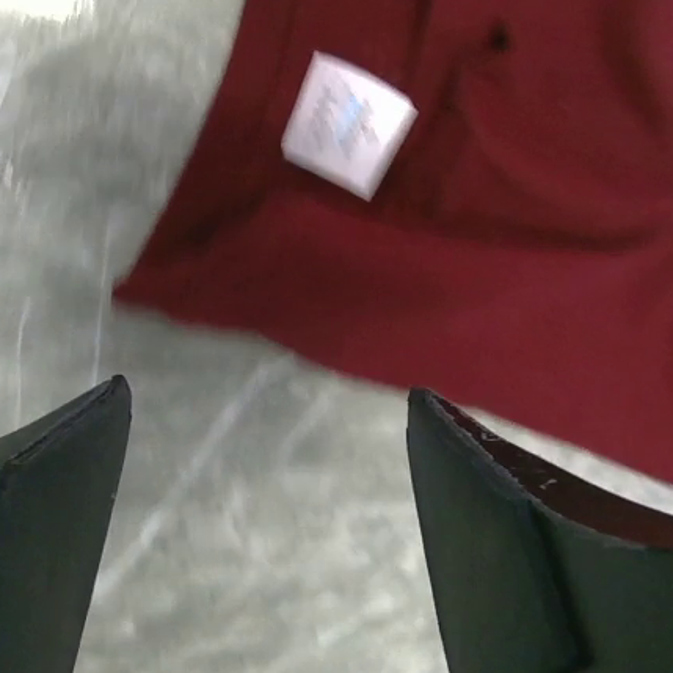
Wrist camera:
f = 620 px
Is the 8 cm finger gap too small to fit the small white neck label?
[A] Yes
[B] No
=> [B]
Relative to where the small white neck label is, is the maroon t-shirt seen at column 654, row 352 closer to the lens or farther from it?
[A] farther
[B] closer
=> [A]
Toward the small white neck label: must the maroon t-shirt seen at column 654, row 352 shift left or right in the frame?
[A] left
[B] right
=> [A]
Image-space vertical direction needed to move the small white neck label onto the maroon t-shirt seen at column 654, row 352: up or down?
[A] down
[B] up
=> [A]
